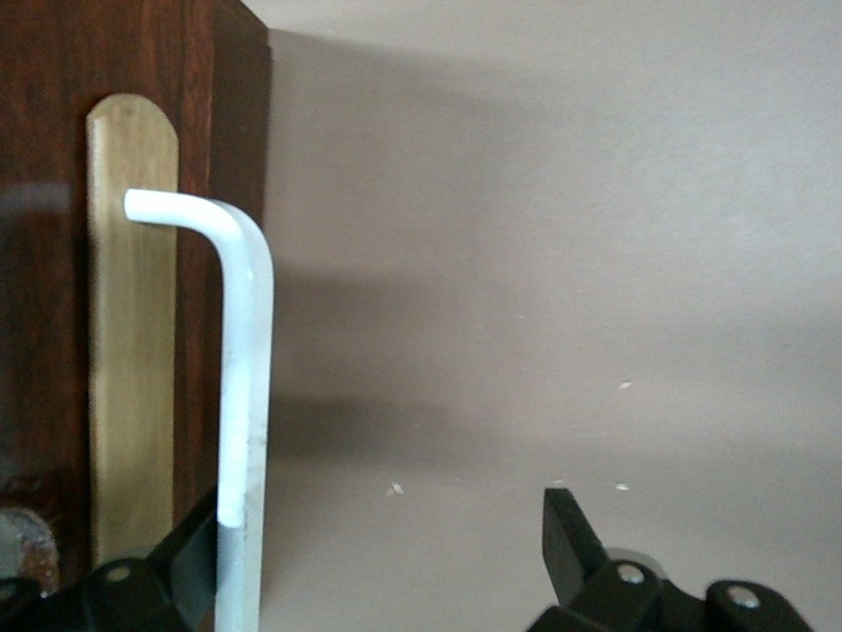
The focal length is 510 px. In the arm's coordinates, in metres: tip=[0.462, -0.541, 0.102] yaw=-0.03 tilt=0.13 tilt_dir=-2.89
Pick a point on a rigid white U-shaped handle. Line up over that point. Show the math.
Rigid white U-shaped handle: pixel (246, 396)
Where the gripper would land: (433, 410)
Gap right in the image ≈ -0.027 m
Gap up in the image ≈ 0.049 m
Image right, in the arm's axes = (cos(yaw), sin(yaw)) = (cos(-0.03), sin(-0.03)) = (1.000, -0.030)
Image up, in the arm's axes = (-sin(yaw), cos(yaw)) = (0.030, 1.000)
Move = gap right × image right + gap up × image up = -0.027 × (1.000, -0.030) + 0.049 × (0.030, 1.000) = (-0.026, 0.050) m
New position = tip + move = (0.462, -0.541) + (-0.026, 0.050) = (0.436, -0.491) m
Length of the move = √((-0.026)² + 0.050²) = 0.056 m
Already lined up (within 0.02 m)? 0.056 ≥ 0.02, so no
